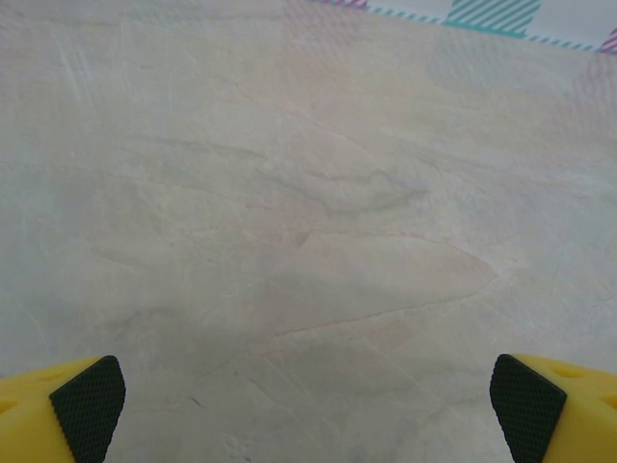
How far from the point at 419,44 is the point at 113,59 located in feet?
0.834

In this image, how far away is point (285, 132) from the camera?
241 millimetres

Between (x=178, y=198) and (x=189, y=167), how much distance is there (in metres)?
0.023

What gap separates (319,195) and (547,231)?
0.135m

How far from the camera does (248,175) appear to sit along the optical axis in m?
0.214

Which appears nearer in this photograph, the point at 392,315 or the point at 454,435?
the point at 454,435

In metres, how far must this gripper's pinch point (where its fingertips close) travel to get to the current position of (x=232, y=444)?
0.064

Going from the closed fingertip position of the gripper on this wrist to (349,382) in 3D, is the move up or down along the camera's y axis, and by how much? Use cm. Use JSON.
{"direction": "down", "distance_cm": 2.6}

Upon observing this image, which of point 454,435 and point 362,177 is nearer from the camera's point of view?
point 454,435

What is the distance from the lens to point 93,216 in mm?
185

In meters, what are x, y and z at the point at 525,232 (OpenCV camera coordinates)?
(0.128, 0.000, 0.216)

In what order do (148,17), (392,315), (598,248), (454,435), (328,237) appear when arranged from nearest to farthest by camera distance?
(454,435)
(392,315)
(328,237)
(598,248)
(148,17)

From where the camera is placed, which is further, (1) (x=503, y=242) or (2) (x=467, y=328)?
(1) (x=503, y=242)

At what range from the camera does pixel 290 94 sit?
0.266 m

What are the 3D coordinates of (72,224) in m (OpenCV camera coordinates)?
(-0.111, -0.004, 0.180)

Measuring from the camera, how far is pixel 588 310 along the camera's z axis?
18.9 centimetres

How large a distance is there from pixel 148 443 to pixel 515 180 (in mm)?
246

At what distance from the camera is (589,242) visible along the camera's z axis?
21.8cm

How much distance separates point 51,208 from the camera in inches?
7.24

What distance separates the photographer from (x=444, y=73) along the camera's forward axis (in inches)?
12.33

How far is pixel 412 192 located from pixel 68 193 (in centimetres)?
18.6

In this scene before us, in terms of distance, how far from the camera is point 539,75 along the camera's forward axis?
333 mm

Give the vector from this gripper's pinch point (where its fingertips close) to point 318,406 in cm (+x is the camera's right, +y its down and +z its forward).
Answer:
(0.5, 3.2, 5.3)

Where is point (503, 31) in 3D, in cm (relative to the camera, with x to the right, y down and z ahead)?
(20.7, -20.8, 38.7)

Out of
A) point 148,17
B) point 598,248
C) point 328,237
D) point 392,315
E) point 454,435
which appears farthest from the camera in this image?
point 148,17

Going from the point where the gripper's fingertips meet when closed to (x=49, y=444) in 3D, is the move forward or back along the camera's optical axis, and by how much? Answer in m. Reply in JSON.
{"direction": "back", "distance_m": 0.024}

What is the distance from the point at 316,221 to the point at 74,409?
0.143m
